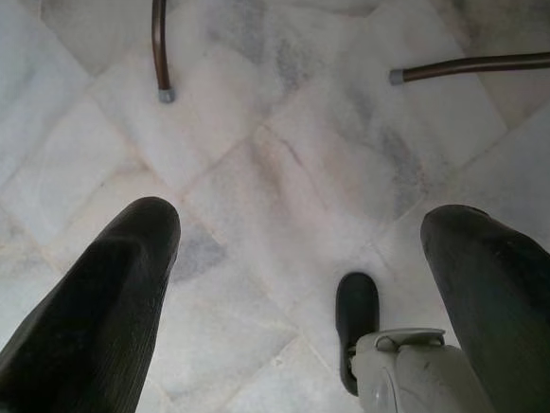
depth of the tiled floor near (282, 142): 66.5 cm.
point (109, 260) camera depth: 7.2 cm.
point (230, 279) depth value: 65.9 cm.
dist point (349, 180) to the tiled floor near (282, 142): 13.2 cm.
depth at point (349, 180): 65.3 cm.
3D dist point (230, 279) to point (94, 157): 32.9 cm.
point (224, 177) camera depth: 66.9 cm.
